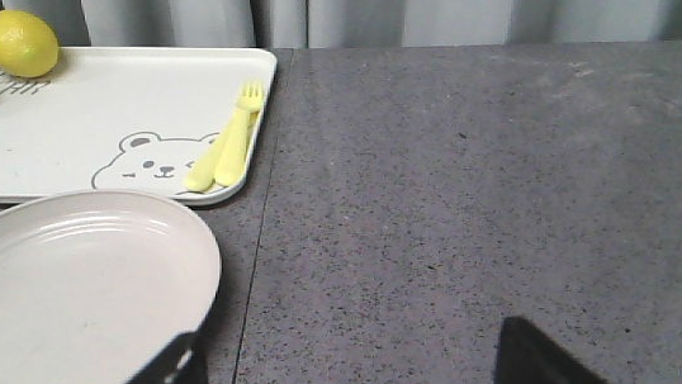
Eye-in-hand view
In reach or out of reach: with a 77 cm straight-line reach from the fingertips, is the plate at [69, 288] within reach? Format: JSON
=> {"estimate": true}
Along the image's horizontal axis, which side of the jaws does the fork at [199, 178] fall on? Format: JSON
=> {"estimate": "left"}
Will moving the gripper forward by 30 cm undershoot the fork at [199, 178] at the fingertips? Format: JSON
=> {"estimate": true}
Looking at the picture, is the plate at [69, 288] down or up from the fork at [199, 178]? Just say which. Format: JSON
=> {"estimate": "down"}
